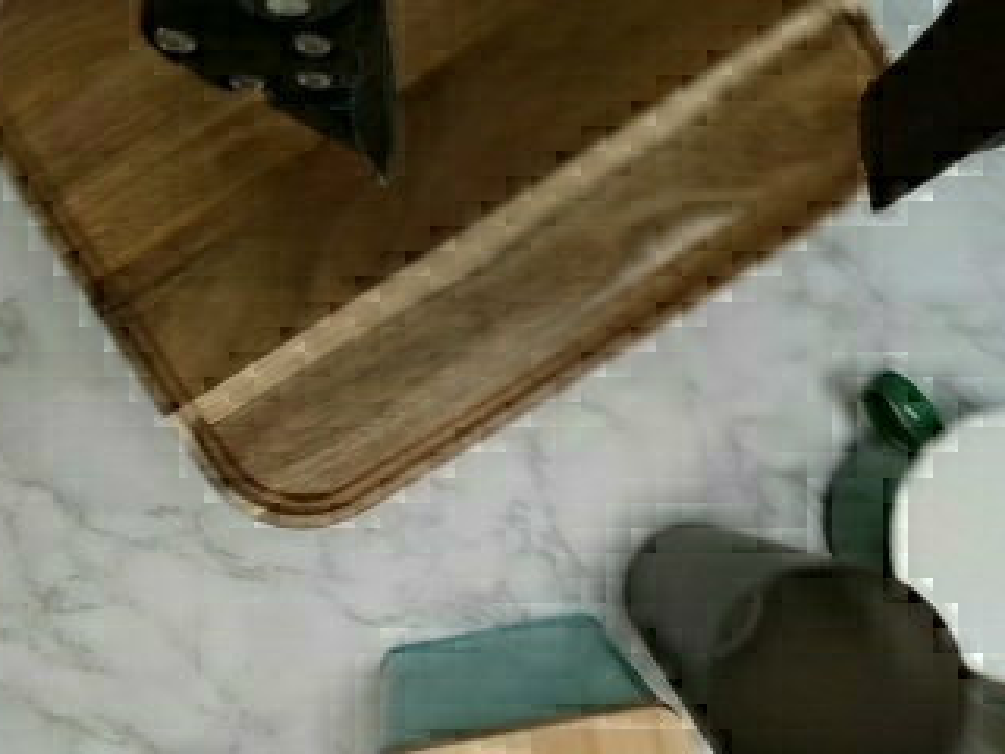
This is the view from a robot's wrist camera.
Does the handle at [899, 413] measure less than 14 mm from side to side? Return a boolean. False
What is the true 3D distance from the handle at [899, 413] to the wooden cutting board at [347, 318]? 256 mm.
